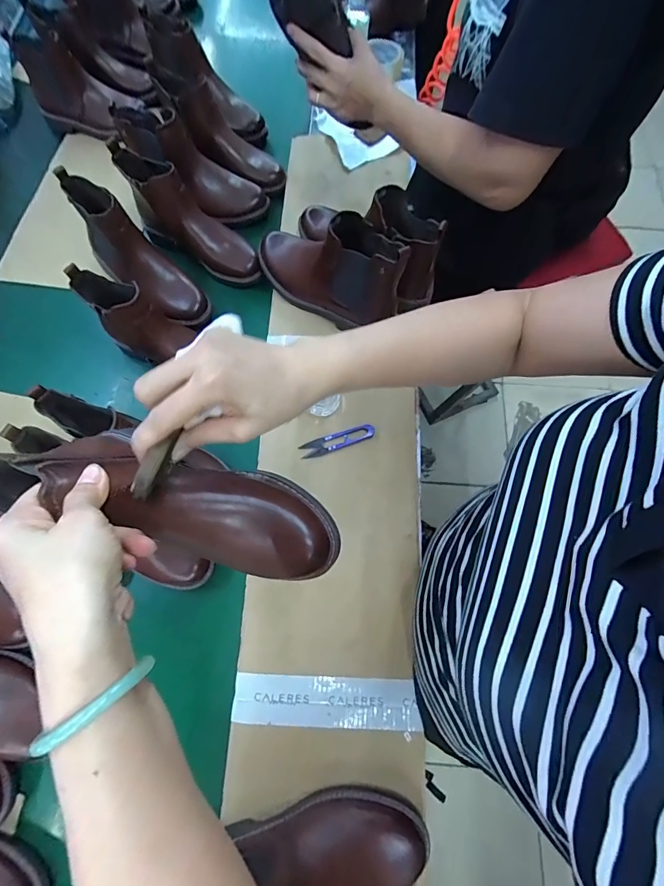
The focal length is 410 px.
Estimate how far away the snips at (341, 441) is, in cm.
64.2
